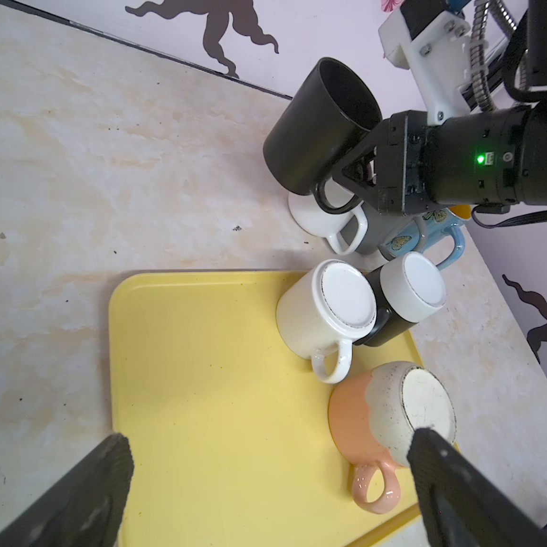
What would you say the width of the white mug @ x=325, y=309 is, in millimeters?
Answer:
106
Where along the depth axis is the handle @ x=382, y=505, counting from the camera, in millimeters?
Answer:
278
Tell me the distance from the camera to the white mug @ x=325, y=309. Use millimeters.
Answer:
306
